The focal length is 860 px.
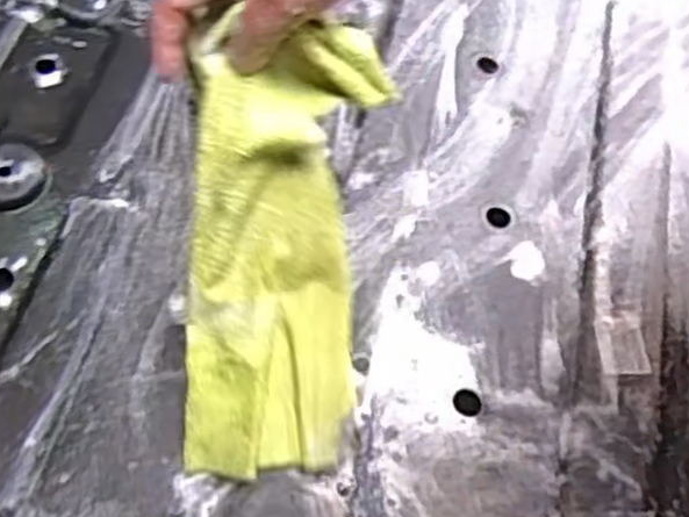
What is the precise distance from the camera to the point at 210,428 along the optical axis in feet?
1.673

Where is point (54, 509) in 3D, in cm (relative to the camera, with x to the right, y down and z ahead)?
(-17.0, 14.7, 50.2)

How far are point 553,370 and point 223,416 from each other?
220 millimetres

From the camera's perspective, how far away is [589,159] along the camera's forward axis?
2.228 ft

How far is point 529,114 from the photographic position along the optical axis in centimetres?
70.2

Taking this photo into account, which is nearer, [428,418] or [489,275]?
[428,418]

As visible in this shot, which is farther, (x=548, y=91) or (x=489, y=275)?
(x=548, y=91)

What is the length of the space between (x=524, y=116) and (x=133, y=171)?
312 mm

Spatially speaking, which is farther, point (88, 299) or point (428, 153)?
point (428, 153)

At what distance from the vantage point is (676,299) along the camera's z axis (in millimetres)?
613

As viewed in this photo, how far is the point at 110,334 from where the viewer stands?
565 mm

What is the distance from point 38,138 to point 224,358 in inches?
10.08

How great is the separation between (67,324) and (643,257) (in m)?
0.399

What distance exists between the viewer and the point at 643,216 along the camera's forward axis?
2.133 ft

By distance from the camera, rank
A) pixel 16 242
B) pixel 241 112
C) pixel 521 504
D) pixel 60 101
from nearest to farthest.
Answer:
1. pixel 241 112
2. pixel 521 504
3. pixel 16 242
4. pixel 60 101

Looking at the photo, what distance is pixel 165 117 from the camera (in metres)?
0.658

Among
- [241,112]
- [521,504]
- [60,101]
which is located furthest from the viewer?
[60,101]

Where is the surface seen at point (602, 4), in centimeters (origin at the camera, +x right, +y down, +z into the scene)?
(22.8, -22.6, 77.9)

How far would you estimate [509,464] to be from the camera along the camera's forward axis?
0.546 meters

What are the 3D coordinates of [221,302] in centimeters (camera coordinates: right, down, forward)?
(-7.1, 2.5, 49.7)

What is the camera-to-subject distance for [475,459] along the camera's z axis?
0.546m

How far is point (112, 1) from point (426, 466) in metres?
0.450

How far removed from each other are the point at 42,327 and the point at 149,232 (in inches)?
3.91
